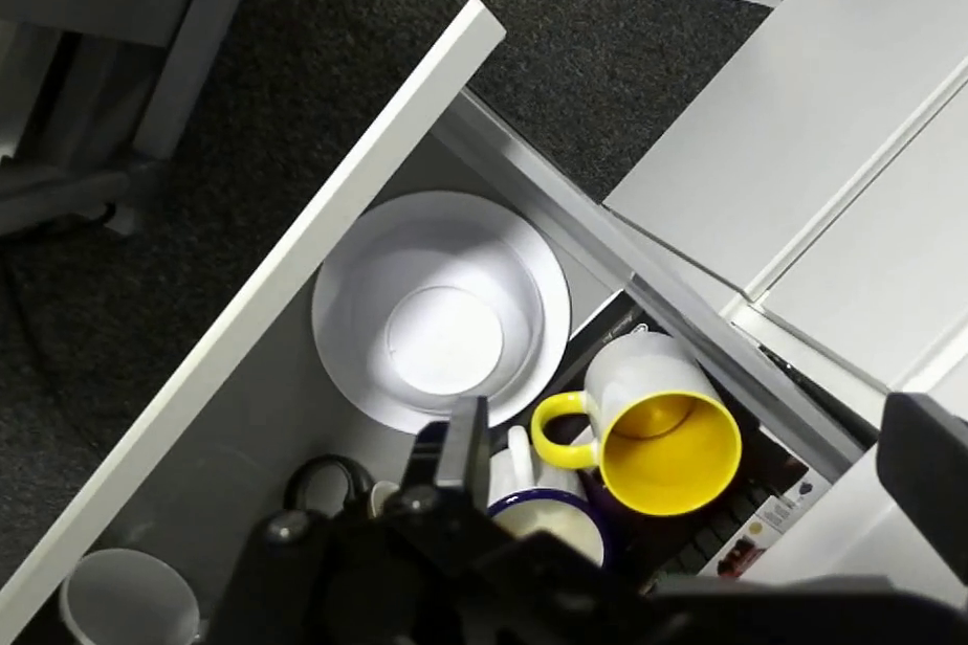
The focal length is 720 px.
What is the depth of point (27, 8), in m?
0.625
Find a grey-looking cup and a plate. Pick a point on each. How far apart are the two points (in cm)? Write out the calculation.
Grey-looking cup: at (129, 605), depth ≈ 47.1 cm
Plate: at (447, 334), depth ≈ 42.8 cm
Gap across the image ≈ 27.9 cm
Depth gap = 47.1 - 42.8 = 4.3 cm
Distance = sqrt(gap across the image^2 + depth gap^2) = sqrt(27.9^2 + 4.3^2) = 28.2 cm
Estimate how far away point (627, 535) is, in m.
0.535
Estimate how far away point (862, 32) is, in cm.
70.7
